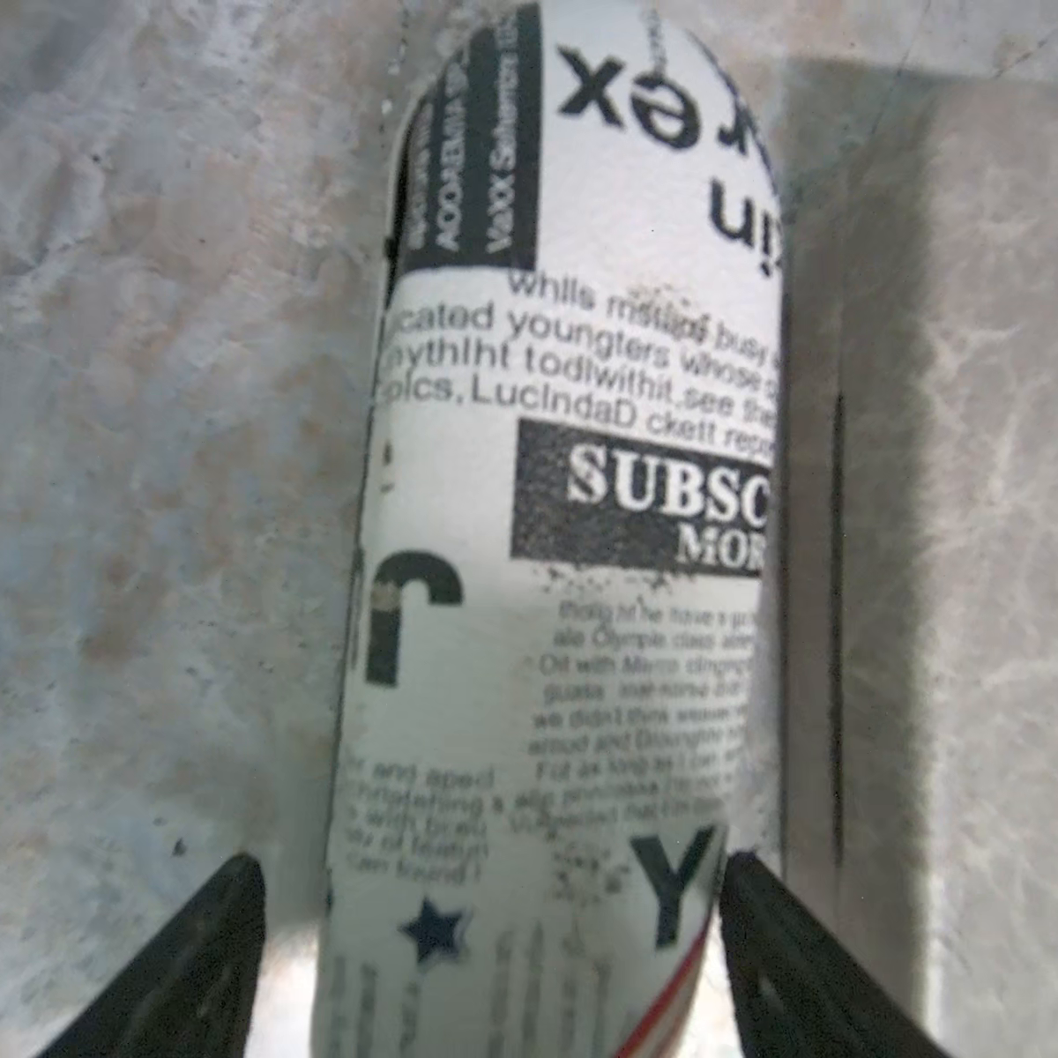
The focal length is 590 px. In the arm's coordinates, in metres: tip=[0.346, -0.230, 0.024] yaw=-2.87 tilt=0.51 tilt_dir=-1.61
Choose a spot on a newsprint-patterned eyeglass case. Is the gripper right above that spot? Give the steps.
Newsprint-patterned eyeglass case: pixel (570, 548)
Going straight down, the gripper lands at: (490, 876)
Offset right in the image: about 0.008 m
Offset up in the image: about 0.050 m
Image right, in the arm's axes = (cos(yaw), sin(yaw)) = (cos(-2.87), sin(-2.87)) = (-0.963, -0.268)
Image up, in the arm's axes = (-sin(yaw), cos(yaw)) = (0.268, -0.963)
Move = offset right * image right + offset up * image up = 0.008 * (-0.963, -0.268) + 0.050 * (0.268, -0.963) = (0.006, -0.050) m
New position = tip + move = (0.346, -0.230) + (0.006, -0.050) = (0.352, -0.280) m
Distance to move = sqrt(0.006^2 + (-0.050)^2) = 0.050 m
Lined up (within 0.02 m)? 0.050 >= 0.02, so no
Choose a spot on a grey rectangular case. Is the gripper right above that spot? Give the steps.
Grey rectangular case: pixel (1029, 548)
Going straight down, the gripper lands at: (490, 876)
Offset right in the image: about 0.082 m
Offset up in the image: about 0.049 m
Image right, in the arm's axes = (cos(yaw), sin(yaw)) = (cos(-2.87), sin(-2.87)) = (-0.963, -0.268)
Image up, in the arm's axes = (-sin(yaw), cos(yaw)) = (0.268, -0.963)
Move = offset right * image right + offset up * image up = 0.082 * (-0.963, -0.268) + 0.049 * (0.268, -0.963) = (-0.066, -0.069) m
New position = tip + move = (0.346, -0.230) + (-0.066, -0.069) = (0.280, -0.299) m
Distance to move = sqrt((-0.066)^2 + (-0.069)^2) = 0.095 m
Lined up (within 0.02 m)? 0.095 >= 0.02, so no
